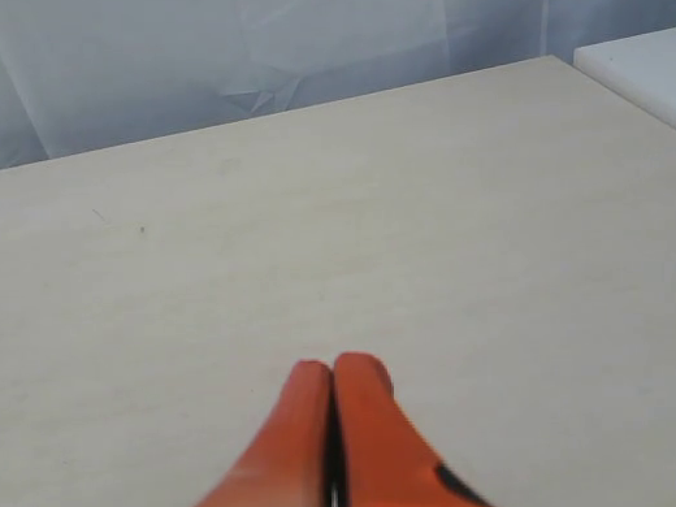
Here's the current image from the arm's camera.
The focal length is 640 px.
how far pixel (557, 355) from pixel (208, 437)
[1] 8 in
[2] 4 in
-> 1
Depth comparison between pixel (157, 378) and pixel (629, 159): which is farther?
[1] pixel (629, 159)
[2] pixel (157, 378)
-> 1
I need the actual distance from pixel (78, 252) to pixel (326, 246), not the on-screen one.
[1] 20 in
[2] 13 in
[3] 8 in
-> 3
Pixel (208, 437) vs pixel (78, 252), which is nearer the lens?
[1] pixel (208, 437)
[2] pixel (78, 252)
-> 1
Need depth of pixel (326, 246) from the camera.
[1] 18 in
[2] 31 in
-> 1
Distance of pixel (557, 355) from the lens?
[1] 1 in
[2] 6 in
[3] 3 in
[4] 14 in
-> 4
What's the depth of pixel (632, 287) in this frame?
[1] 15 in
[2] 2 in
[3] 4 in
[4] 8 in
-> 1
